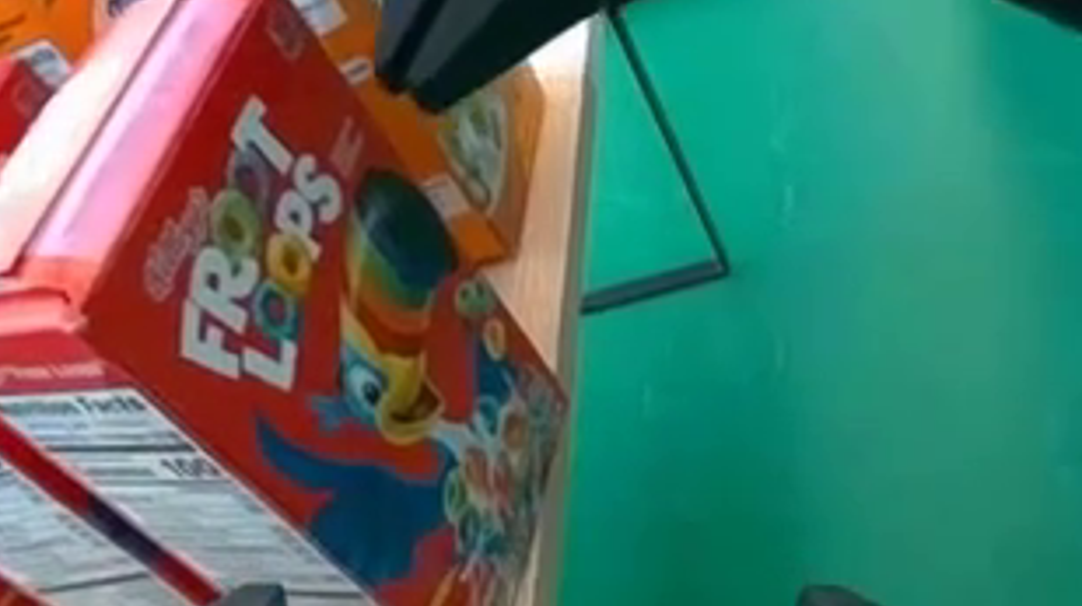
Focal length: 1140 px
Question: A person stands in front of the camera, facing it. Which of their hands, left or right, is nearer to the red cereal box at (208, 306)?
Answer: right

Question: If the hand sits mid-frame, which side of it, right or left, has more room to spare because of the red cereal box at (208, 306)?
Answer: right

